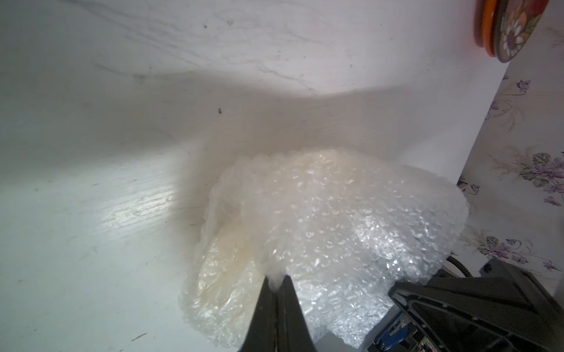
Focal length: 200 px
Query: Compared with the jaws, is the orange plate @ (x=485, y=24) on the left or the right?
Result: Right.
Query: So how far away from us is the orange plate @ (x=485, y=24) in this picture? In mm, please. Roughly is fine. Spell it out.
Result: Two hundred twenty-seven millimetres.
